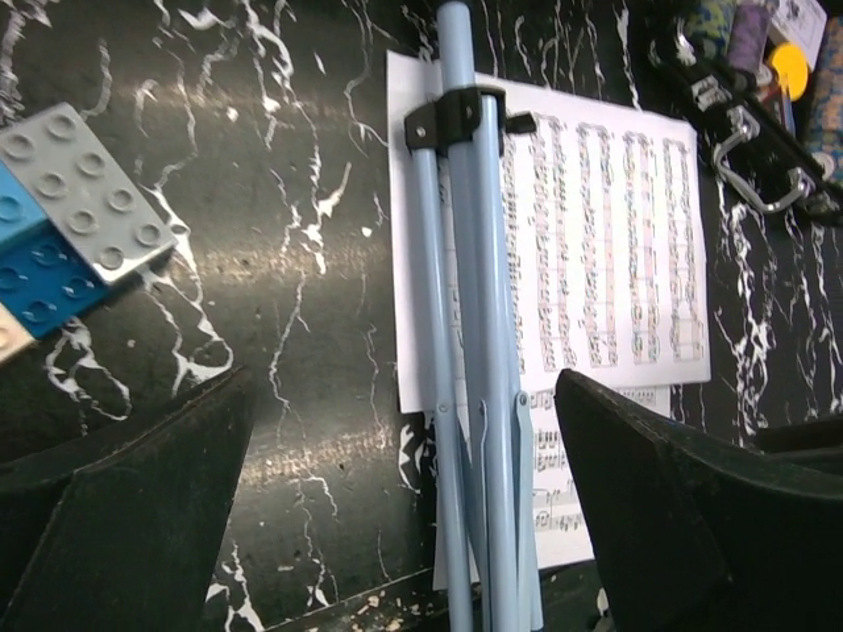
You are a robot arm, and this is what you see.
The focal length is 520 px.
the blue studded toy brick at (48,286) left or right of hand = left
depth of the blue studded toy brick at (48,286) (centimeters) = 20.1
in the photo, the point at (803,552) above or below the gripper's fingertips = below
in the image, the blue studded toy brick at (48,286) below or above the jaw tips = above
